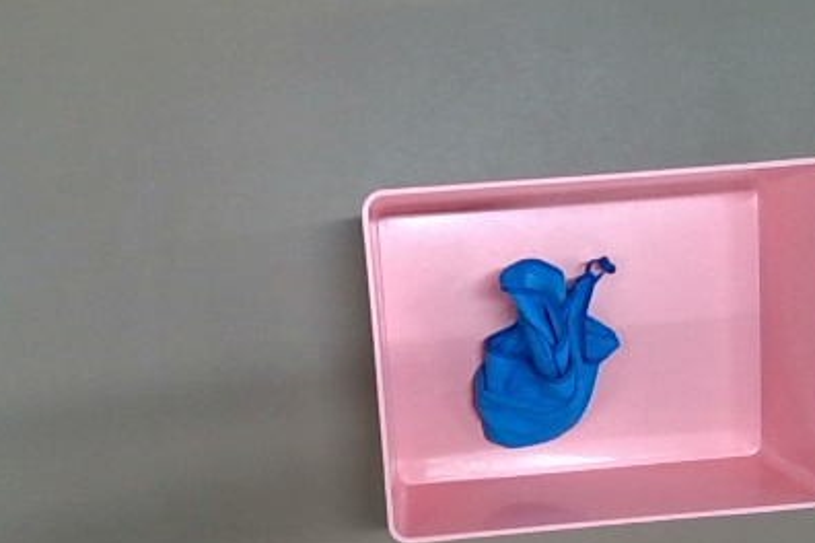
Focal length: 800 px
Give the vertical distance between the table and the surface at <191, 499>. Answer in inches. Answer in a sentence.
Measured up from the table, the surface at <191, 499> is at 0.0 in.
